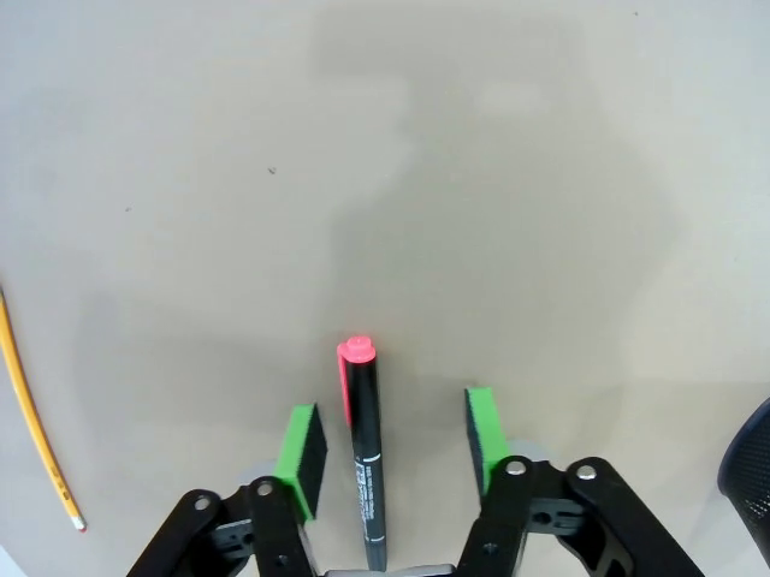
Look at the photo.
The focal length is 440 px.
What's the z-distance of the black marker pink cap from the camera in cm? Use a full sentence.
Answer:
The distance between the camera and the black marker pink cap comes out to 14 cm.
